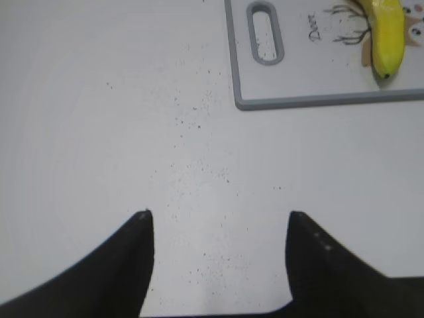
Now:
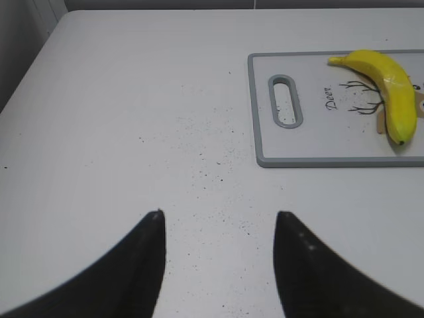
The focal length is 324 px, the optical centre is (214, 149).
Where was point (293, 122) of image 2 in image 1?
[274, 57]
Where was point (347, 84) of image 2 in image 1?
[332, 10]
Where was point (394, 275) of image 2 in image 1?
[372, 212]
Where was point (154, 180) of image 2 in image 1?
[126, 131]
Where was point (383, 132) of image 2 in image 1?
[369, 65]
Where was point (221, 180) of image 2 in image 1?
[198, 127]
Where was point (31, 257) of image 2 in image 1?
[5, 219]
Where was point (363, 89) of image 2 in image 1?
[349, 14]
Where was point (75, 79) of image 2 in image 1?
[28, 17]
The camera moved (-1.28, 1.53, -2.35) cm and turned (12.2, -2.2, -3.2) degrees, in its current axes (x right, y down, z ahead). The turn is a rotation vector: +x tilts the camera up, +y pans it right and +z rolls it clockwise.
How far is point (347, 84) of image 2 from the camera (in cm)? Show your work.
Same point in image 1: (332, 10)
Lens distortion: small
With the camera's turn undone = (332, 10) rotated by (-12.2, 2.2, 3.2) degrees = (344, 91)
Disparity in y = 91 − 84 = 7 px, too small to triangulate
Depth by eye ≈ 48.2 cm
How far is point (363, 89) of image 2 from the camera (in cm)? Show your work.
Same point in image 1: (349, 14)
Lens distortion: small
With the camera's turn undone = (349, 14) rotated by (-12.2, 2.2, 3.2) degrees = (360, 95)
Disparity in y = 95 − 89 = 6 px, too small to triangulate
Depth by eye ≈ 47.5 cm
